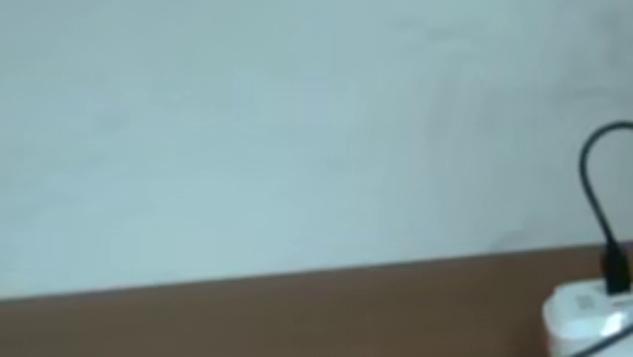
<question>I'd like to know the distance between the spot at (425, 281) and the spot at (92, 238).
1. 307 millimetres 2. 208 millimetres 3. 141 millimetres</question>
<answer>1. 307 millimetres</answer>
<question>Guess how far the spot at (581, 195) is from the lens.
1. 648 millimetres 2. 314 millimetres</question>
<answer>1. 648 millimetres</answer>
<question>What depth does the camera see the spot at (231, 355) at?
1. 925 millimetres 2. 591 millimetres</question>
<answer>2. 591 millimetres</answer>
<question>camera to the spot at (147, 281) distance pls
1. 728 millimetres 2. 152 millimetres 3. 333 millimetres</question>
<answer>1. 728 millimetres</answer>
